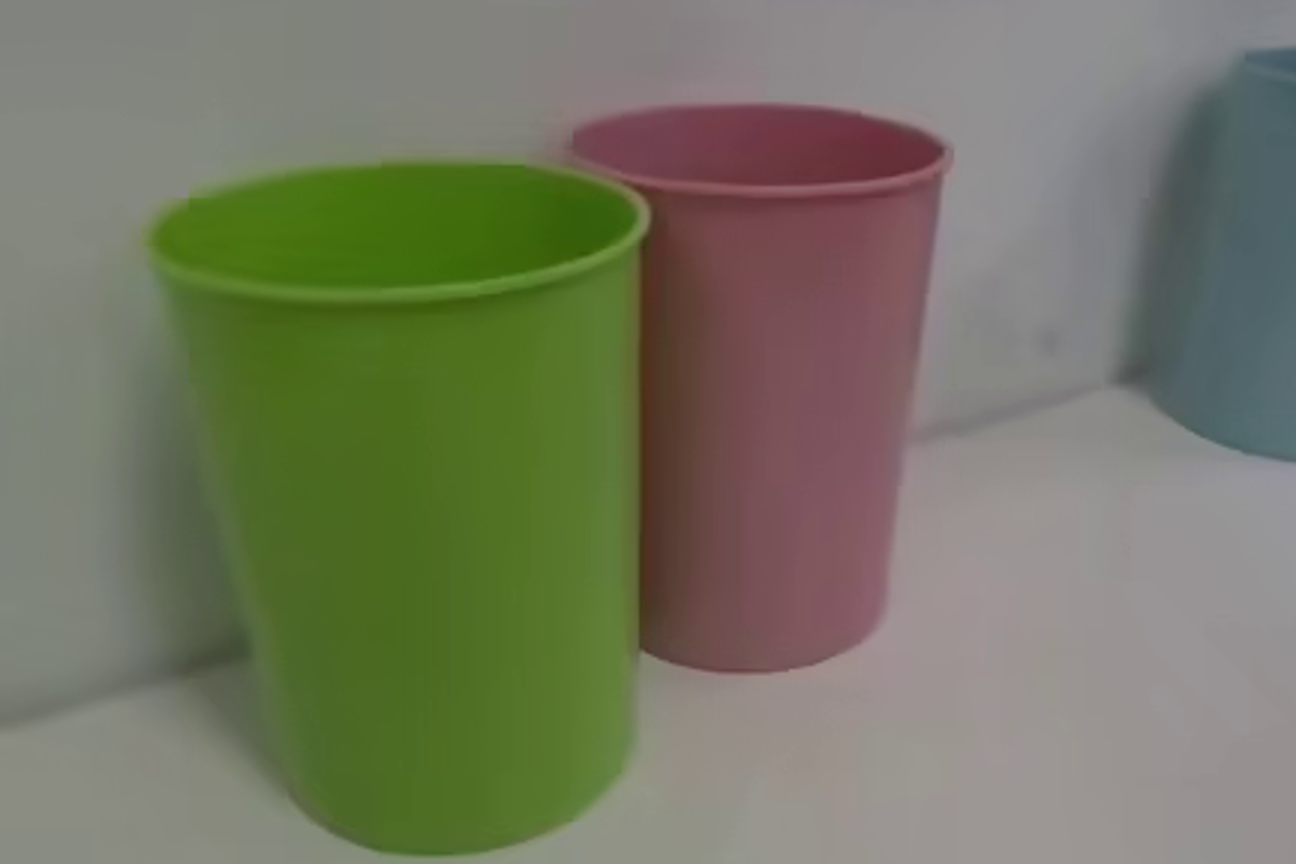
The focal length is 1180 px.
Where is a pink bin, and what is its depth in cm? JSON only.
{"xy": [769, 403], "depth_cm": 47.5}
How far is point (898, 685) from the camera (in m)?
0.540
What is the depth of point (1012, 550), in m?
0.640
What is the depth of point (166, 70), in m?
0.432
